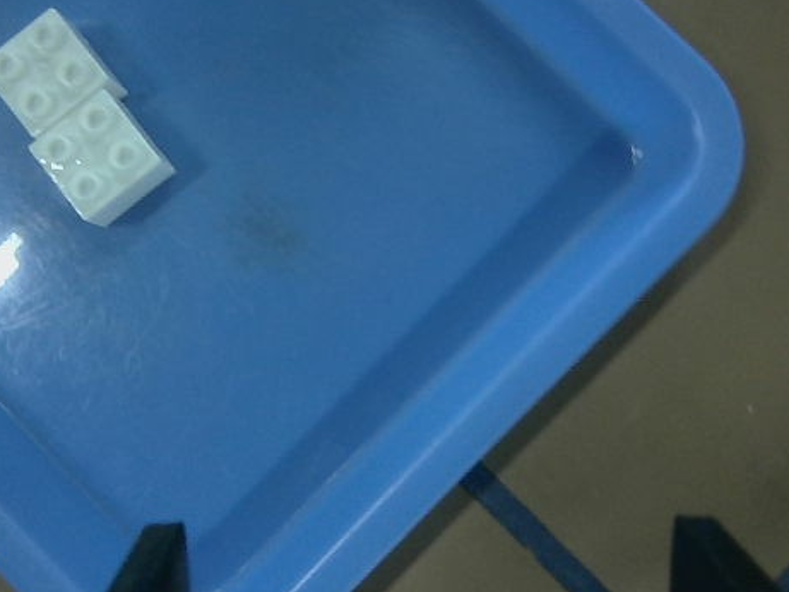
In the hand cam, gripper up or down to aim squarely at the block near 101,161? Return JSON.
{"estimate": "up"}
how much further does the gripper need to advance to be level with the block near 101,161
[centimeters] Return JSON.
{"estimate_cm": 11}
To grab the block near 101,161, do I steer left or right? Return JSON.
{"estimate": "left"}
